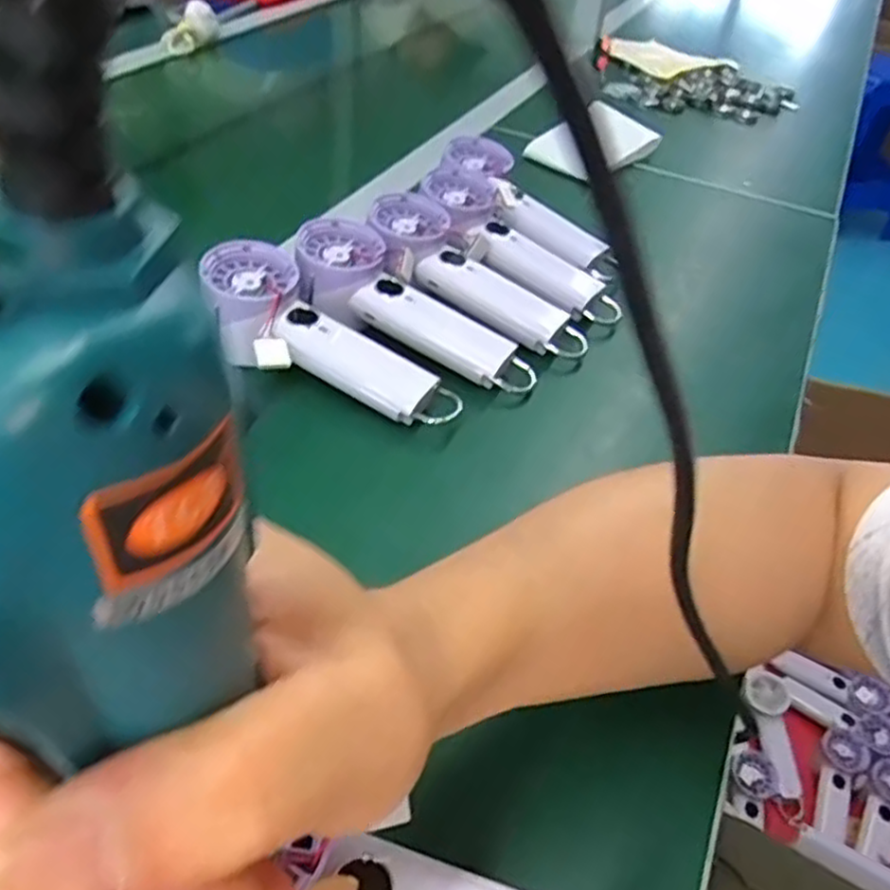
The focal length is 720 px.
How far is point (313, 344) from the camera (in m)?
0.462
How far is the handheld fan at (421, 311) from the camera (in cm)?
51.3
